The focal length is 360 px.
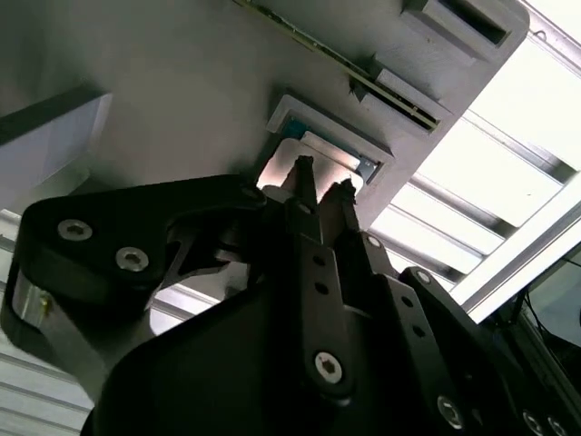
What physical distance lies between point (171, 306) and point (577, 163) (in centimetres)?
25.0

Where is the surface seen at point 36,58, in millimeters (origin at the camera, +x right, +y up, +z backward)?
(-110, 69, -155)

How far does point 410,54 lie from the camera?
148 mm

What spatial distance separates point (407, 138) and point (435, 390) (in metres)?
0.12

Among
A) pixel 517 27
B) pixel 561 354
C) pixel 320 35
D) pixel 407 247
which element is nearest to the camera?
pixel 517 27

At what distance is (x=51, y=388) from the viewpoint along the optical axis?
0.980 ft

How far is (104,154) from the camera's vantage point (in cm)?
17.8

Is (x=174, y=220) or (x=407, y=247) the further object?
(x=407, y=247)

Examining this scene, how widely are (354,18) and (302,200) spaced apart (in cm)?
7.9

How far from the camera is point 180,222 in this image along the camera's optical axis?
0.09m

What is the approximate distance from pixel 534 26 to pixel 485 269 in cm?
13.1

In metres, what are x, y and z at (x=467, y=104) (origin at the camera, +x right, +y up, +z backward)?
(0.079, 0.050, -0.158)

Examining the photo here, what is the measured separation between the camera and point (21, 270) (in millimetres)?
69

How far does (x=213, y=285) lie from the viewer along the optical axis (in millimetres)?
222

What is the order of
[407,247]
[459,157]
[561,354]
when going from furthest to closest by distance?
[561,354] > [407,247] > [459,157]

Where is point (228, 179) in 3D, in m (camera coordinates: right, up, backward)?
(-0.019, 0.011, -0.112)

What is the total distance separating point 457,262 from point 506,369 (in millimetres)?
136

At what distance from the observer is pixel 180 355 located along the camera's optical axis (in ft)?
0.20

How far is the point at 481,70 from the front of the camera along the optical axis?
0.15m

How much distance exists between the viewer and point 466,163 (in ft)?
0.59

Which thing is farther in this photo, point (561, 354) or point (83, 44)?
point (561, 354)

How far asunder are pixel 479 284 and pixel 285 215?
16.8cm

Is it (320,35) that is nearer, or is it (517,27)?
(517,27)
